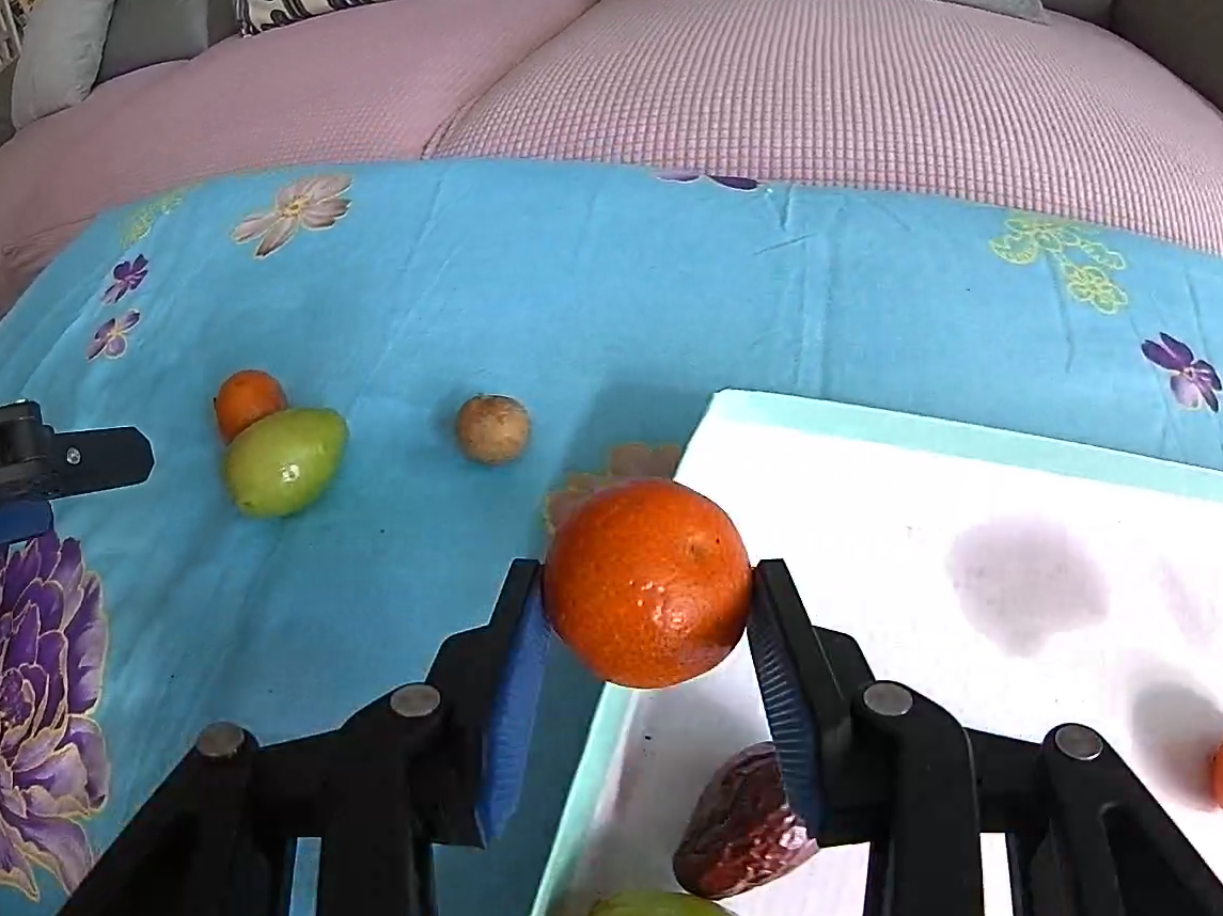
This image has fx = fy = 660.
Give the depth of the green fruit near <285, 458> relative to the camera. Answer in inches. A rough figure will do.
Roughly 8 inches
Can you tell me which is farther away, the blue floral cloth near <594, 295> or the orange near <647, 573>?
The blue floral cloth
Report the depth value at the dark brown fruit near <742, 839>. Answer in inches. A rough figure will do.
Roughly 5 inches
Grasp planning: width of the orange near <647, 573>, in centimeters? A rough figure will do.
Roughly 4 centimeters
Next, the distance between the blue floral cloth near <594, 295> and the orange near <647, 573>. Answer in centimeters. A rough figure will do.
Roughly 19 centimeters
